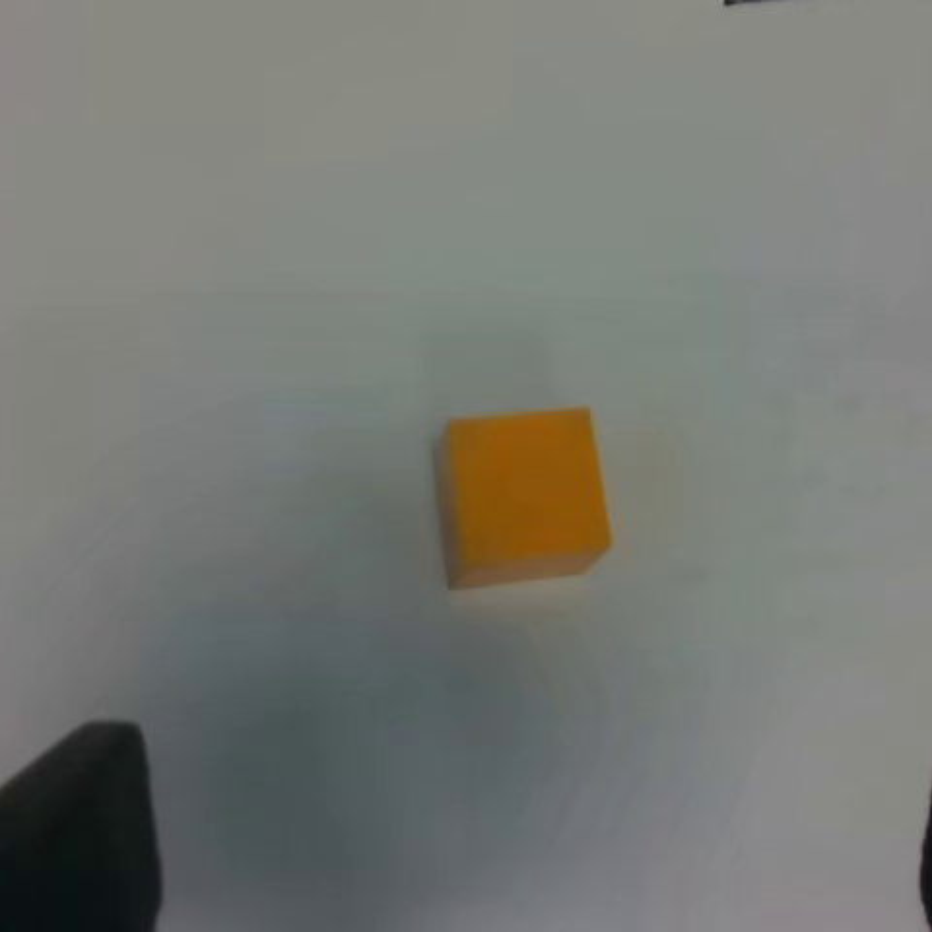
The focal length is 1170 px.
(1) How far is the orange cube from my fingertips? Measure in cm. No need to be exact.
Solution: Roughly 18cm.
